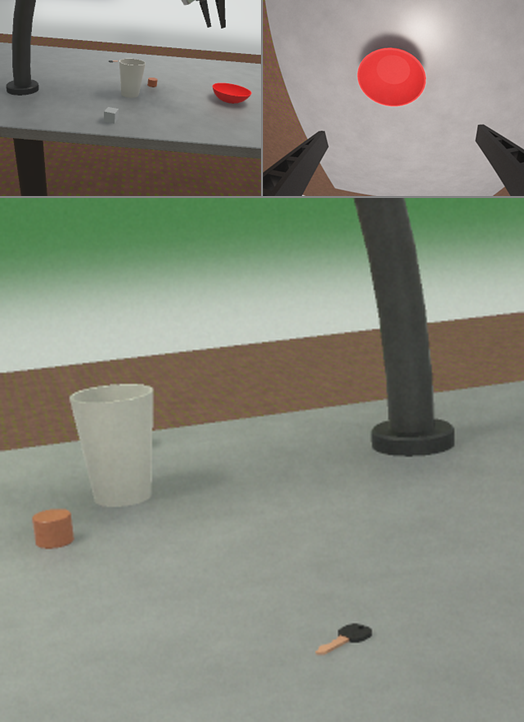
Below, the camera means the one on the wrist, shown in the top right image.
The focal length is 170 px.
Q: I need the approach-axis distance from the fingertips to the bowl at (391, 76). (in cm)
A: 23.7 cm
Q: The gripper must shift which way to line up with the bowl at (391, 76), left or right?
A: left
